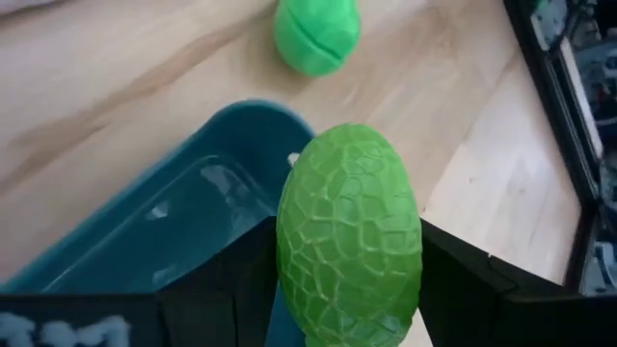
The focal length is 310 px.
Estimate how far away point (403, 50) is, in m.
0.261
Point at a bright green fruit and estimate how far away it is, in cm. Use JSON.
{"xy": [348, 226], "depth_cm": 7.3}
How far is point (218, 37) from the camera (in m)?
0.167
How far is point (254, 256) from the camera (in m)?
0.073
